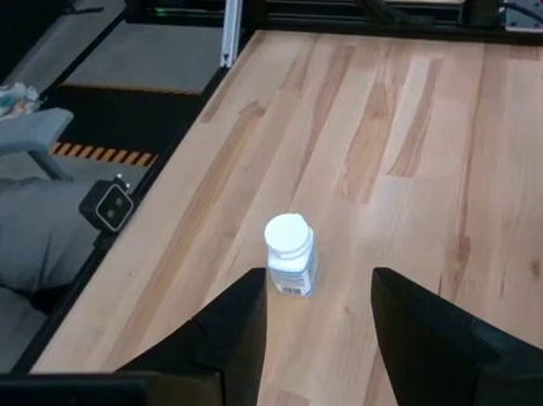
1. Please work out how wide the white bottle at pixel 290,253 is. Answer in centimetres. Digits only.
4.2
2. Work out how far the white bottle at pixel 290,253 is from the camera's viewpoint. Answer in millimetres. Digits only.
347
